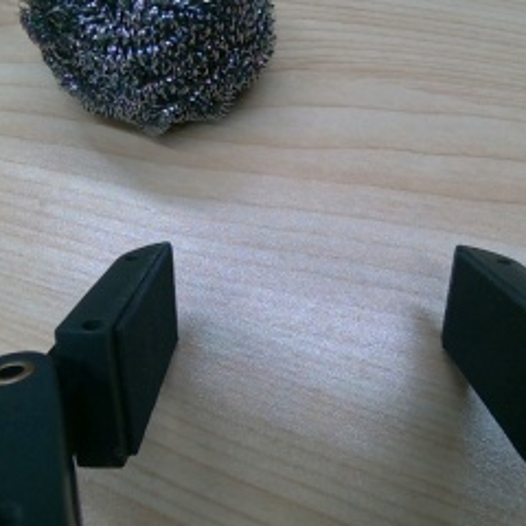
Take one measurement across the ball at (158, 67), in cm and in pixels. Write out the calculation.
Real span ~ 5.7 cm
Edge pixels: (49, 67), (264, 67)
Span in the image = 264 - 49 = 215 px
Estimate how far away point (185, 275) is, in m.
0.117
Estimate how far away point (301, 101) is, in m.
0.145
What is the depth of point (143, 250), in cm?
8.7
